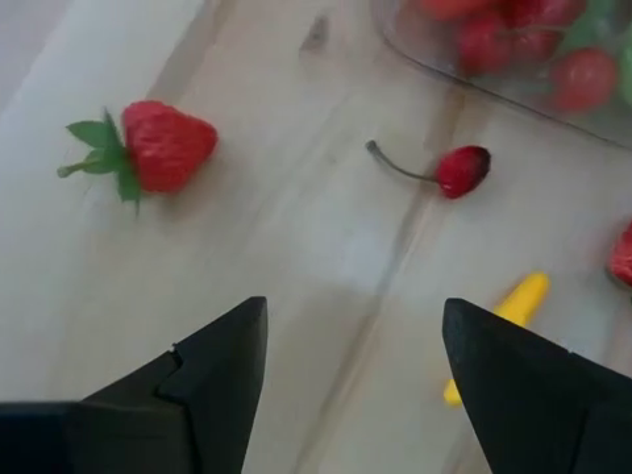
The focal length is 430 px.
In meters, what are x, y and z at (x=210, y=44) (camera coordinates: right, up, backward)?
(-0.044, 0.079, -0.176)

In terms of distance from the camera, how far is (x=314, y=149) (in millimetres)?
177

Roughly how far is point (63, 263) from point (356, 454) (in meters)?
0.136

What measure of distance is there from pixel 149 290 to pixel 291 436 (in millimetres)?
80

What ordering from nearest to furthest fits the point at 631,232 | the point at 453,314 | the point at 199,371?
the point at 199,371
the point at 453,314
the point at 631,232

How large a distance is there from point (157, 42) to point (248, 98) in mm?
43

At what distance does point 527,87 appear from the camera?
18.7 cm

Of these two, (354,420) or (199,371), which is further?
(354,420)

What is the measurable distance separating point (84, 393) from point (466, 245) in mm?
163

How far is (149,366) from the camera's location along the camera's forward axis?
0.224 feet

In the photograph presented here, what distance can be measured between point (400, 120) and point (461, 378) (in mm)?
119

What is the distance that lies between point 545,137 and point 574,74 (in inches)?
1.15

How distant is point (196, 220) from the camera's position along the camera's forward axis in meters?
0.169

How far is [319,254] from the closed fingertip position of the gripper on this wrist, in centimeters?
6.6

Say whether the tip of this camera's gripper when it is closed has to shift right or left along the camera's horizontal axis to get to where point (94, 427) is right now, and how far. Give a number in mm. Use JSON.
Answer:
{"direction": "left", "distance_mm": 30}

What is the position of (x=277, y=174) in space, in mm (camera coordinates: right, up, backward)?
(-16, 25, -174)

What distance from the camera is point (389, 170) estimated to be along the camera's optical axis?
0.180m

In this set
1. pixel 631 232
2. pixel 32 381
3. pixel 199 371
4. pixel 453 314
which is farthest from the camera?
pixel 631 232

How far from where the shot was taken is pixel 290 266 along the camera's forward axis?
6.77 inches

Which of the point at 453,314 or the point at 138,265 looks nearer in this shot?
the point at 453,314

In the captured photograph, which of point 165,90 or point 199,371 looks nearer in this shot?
point 199,371

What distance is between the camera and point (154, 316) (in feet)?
0.540

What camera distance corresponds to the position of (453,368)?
9.9 centimetres

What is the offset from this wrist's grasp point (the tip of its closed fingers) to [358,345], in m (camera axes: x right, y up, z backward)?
(0.007, -0.024, -0.063)

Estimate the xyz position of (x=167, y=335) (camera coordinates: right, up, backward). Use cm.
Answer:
(-5.7, -3.8, -16.5)

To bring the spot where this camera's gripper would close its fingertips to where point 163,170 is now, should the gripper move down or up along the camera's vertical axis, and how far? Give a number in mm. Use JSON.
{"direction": "up", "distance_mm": 43}

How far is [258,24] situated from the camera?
0.179m
